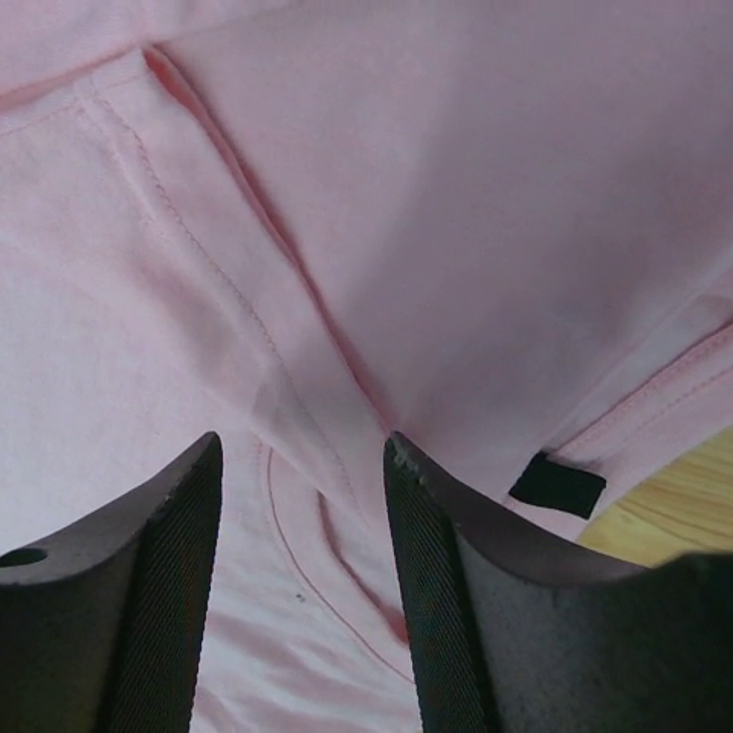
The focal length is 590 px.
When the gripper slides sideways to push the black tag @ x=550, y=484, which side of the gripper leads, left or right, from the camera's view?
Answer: right
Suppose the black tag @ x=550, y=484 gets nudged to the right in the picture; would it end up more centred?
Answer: no
